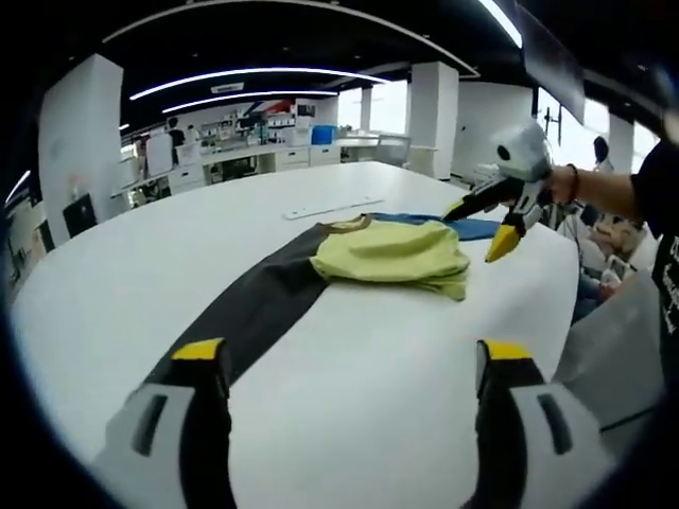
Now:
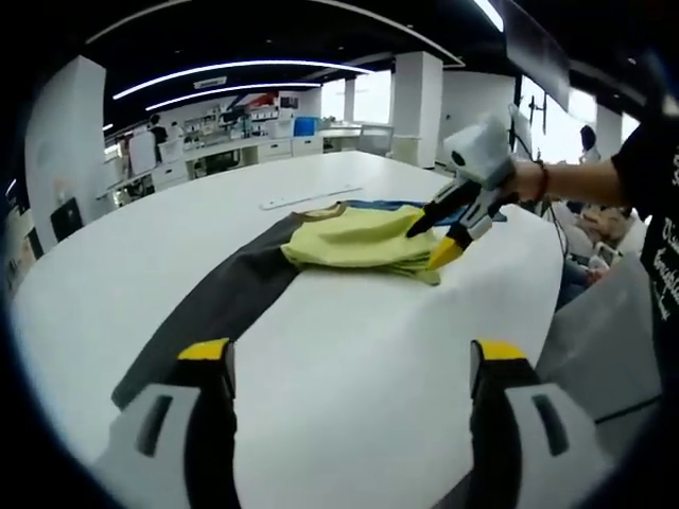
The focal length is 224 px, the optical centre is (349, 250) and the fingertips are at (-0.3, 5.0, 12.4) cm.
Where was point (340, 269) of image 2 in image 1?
[369, 283]
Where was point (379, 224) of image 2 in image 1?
[407, 238]
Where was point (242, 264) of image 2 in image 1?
[269, 275]
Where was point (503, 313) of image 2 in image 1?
[523, 328]
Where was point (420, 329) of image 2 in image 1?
[447, 344]
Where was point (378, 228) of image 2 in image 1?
[406, 243]
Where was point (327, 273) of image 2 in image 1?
[355, 286]
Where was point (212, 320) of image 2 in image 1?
[239, 329]
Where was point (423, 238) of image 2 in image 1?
[450, 253]
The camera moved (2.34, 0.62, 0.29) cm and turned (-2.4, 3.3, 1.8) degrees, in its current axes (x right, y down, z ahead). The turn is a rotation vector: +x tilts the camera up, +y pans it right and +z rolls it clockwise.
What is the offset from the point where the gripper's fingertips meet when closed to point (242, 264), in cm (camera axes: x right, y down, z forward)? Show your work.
In image 1: (269, 275)
Lens distortion: too large to triangulate
Depth by eye ≈ 30.8 cm
Right of the camera ≈ -16.0 cm
Down from the camera ≈ 2.1 cm
Offset = (right, down, depth) − fingertips = (-16.0, 2.1, 30.8) − (-0.3, 5.0, 12.4) = (-15.7, -2.9, 18.4) cm
Would closing now pinch that exact spot? no
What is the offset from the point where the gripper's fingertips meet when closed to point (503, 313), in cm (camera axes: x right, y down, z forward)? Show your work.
In image 1: (523, 328)
Lens distortion: too large to triangulate
Depth by eye ≈ 24.9 cm
Right of the camera ≈ 21.4 cm
Down from the camera ≈ 8.7 cm
Offset = (right, down, depth) − fingertips = (21.4, 8.7, 24.9) − (-0.3, 5.0, 12.4) = (21.7, 3.7, 12.5) cm
Would closing now pinch that exact spot? no
